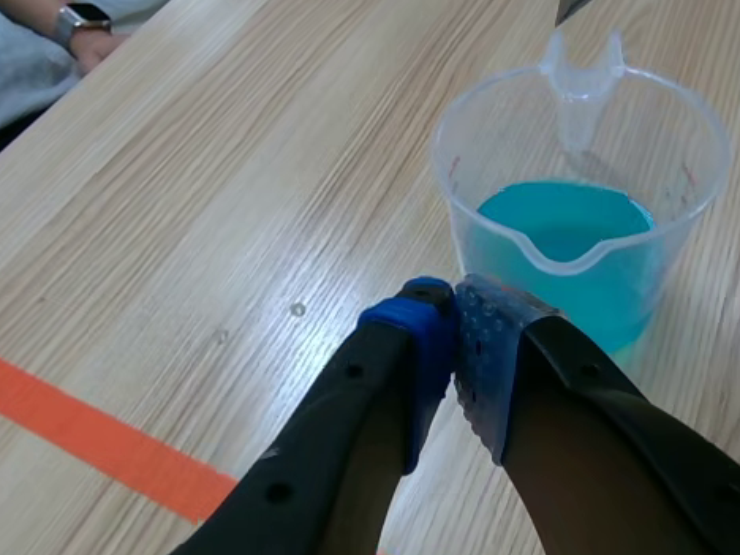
Need the closer of the blue-liquid cup at <585, 225> and the spot at <551, 486> to the camera. Answer: Closer: the spot at <551, 486>
How far back from the lens is the spot at <462, 317>? Answer: Close to 116 millimetres.
how far away is the spot at <22, 407> from the camera in this shot Answer: Its depth is about 272 millimetres.
Between the spot at <490, 83> and the spot at <18, 146>, which is further from where the shot was taken? Answer: I think the spot at <18, 146>.
Give me the range from the camera to the spot at <315, 279>. Answer: Approximately 289 millimetres.
